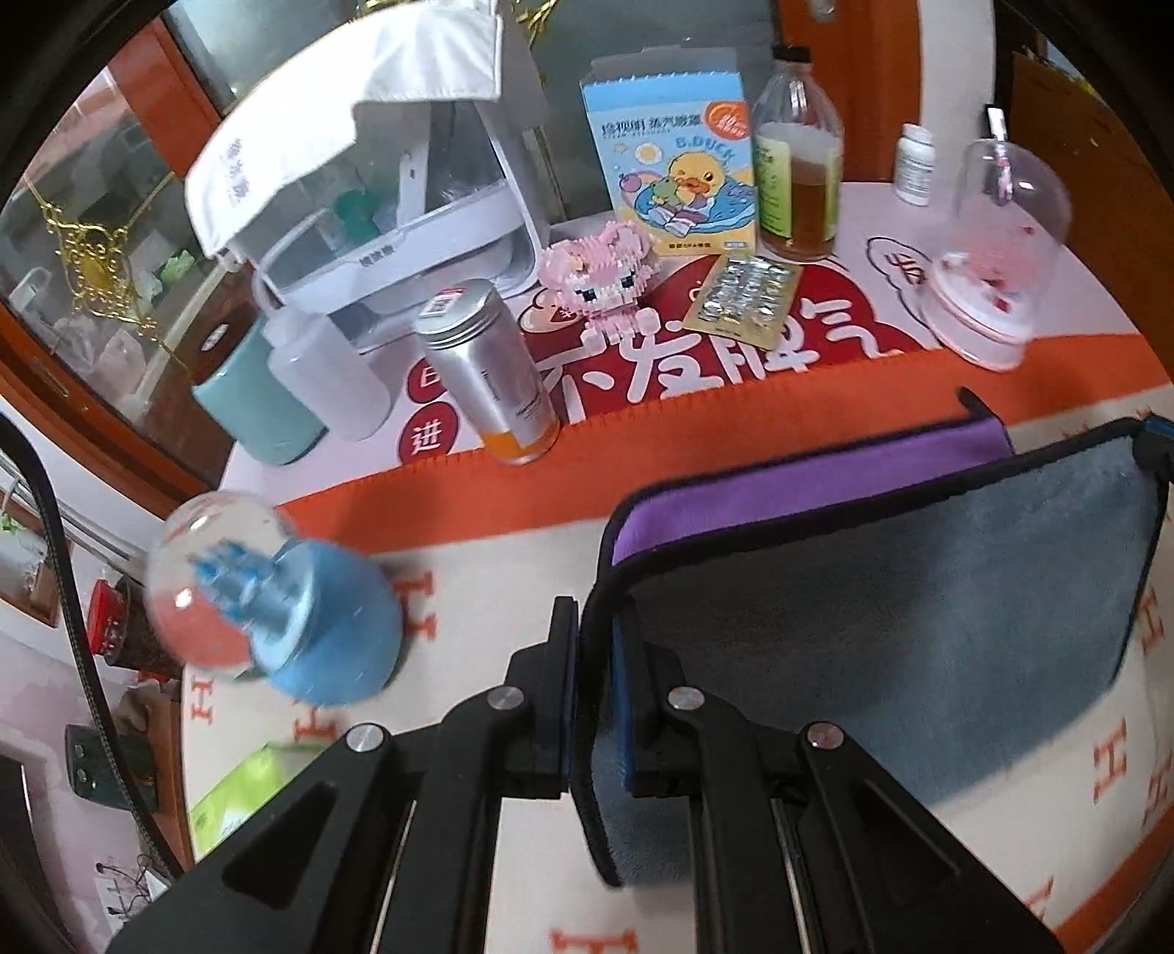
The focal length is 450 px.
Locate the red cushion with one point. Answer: Not found.
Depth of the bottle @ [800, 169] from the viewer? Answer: Around 24.6 centimeters.
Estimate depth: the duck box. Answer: Around 26.4 centimeters.
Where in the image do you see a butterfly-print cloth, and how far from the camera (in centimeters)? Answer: Not visible.
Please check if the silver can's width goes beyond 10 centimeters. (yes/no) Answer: No.
